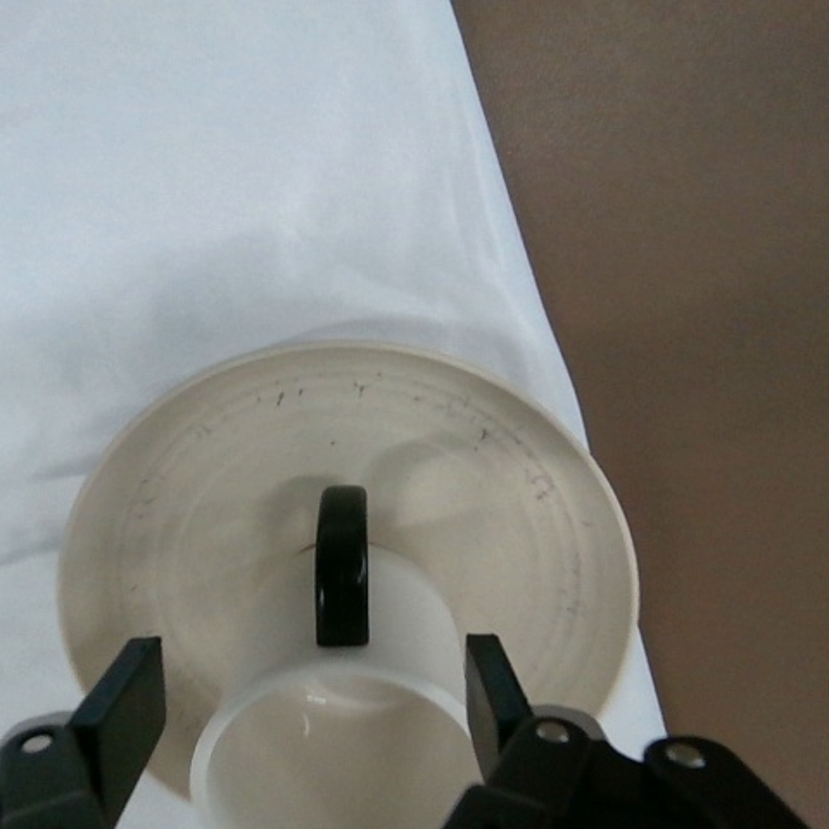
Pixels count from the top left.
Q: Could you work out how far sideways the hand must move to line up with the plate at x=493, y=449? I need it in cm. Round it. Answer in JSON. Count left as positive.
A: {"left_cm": -6}
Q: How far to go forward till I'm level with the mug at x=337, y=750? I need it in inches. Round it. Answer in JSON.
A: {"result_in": 4}
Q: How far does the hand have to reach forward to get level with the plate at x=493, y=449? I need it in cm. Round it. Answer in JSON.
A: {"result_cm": 10}
